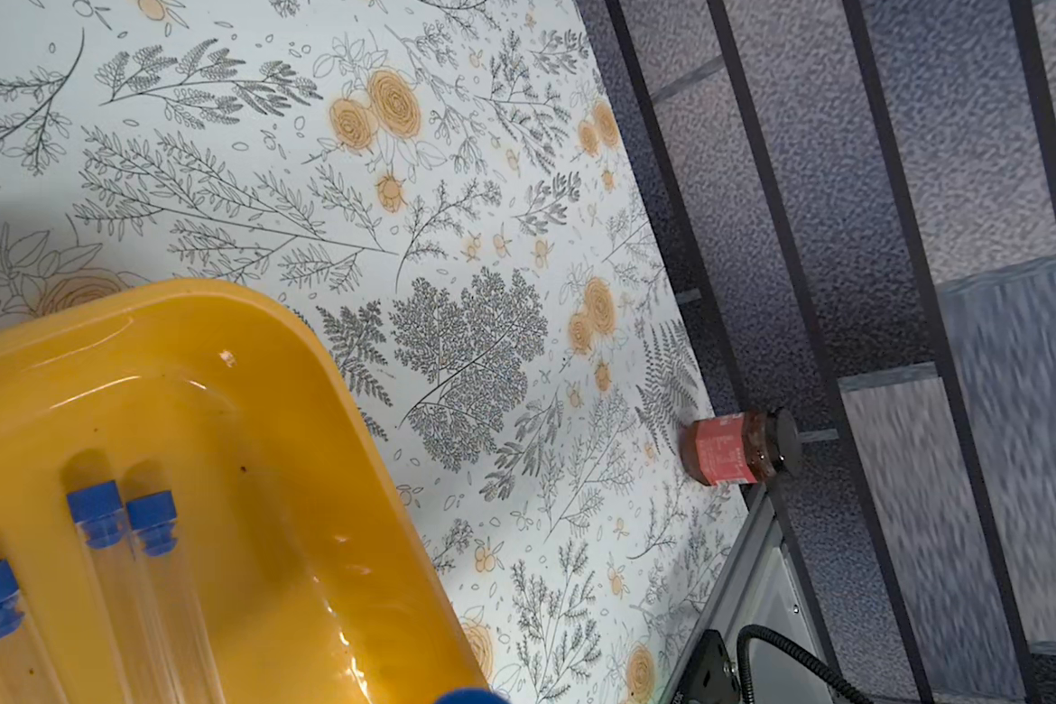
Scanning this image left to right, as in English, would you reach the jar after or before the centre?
After.
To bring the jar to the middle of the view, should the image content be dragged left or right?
Left.
